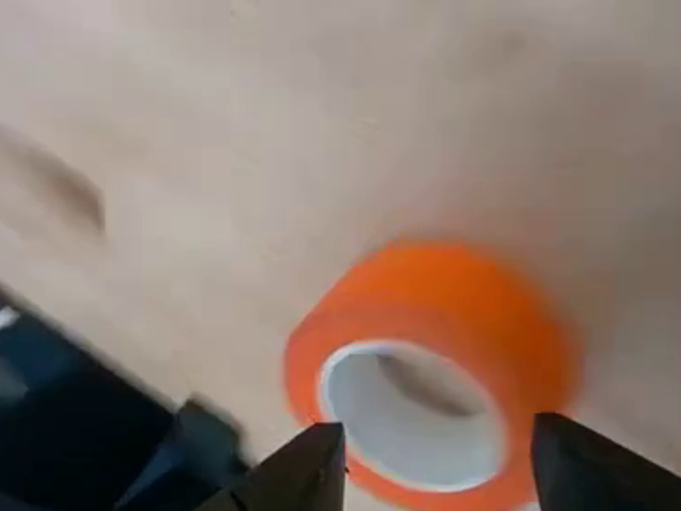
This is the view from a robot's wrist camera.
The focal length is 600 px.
### how should the end effector move to reach the orange tape roll located at x=429, y=307, relative to itself
I need it in millimetres.
left 1 / up 22 / forward 11

